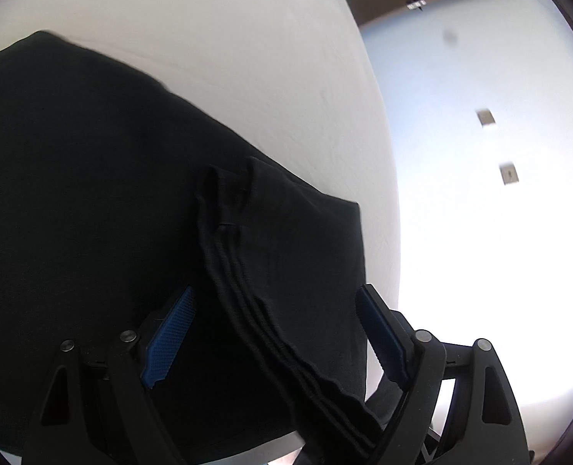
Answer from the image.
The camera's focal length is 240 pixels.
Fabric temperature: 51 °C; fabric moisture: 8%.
How far does the camera sit from the point located at (244,72) (cm)?
About 21 centimeters
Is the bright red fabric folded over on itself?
The fabric is black, not red, though part is folded over.
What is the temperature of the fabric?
51 °C
Depth reading at the spot at (147,126) (cm)?
About 12 centimeters
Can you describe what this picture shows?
A close-up from above of a dark cloth with a folded-over part lying on a pale surface, with black gripper fingers at the bottom edge.
